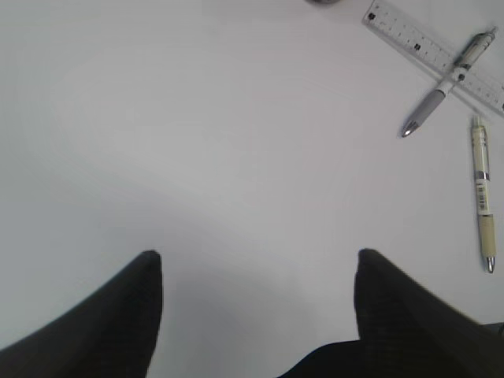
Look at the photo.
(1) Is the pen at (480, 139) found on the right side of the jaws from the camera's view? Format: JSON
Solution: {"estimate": true}
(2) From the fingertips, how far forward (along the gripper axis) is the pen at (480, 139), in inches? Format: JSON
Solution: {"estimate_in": 9.5}
